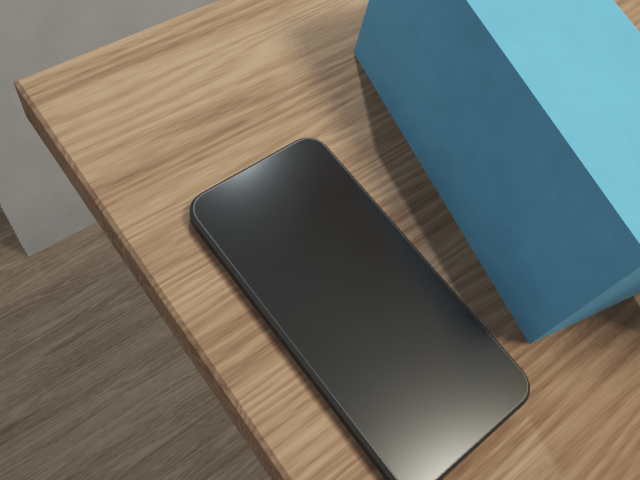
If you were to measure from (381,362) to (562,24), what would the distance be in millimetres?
147

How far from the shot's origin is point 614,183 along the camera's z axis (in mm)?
218

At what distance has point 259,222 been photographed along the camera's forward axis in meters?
0.278

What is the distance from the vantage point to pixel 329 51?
0.339m

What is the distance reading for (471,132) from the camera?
10.65 inches

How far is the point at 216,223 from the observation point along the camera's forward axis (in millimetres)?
274

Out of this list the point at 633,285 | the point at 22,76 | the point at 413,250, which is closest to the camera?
the point at 633,285

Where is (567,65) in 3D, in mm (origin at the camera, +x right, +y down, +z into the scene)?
(90, -64, 239)

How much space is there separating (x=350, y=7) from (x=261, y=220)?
0.481ft

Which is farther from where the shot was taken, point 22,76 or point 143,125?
point 22,76

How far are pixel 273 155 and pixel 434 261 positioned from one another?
0.282ft

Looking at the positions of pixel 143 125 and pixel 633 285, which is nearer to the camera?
pixel 633 285

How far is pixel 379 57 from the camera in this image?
12.55 inches

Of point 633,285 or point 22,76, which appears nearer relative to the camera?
point 633,285

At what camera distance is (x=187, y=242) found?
0.277 meters

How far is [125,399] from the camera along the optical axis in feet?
3.253

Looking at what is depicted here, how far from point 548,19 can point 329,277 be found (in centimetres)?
13.1

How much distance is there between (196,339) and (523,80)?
6.15 inches

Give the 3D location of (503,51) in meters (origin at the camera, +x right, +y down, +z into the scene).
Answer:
(0.066, -0.068, 0.237)

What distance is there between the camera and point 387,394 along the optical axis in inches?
9.97

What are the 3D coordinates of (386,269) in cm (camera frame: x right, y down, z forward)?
(2.8, 1.2, 27.8)

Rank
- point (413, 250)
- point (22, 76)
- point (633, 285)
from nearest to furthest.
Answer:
point (633, 285), point (413, 250), point (22, 76)

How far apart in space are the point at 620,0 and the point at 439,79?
0.190 meters
